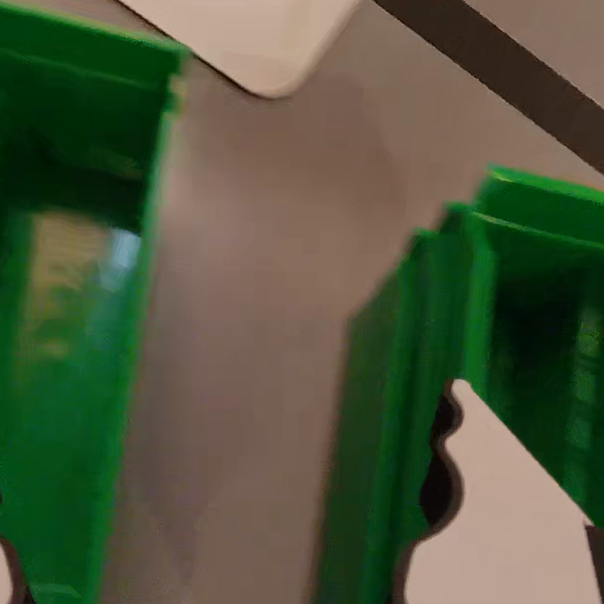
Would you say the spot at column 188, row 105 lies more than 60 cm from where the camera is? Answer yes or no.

no

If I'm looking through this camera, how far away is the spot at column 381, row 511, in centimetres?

23.0

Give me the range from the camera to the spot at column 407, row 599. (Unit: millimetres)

68

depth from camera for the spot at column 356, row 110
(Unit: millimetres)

420

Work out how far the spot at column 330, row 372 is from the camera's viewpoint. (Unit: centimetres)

35.4

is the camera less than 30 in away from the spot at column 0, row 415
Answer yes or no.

yes

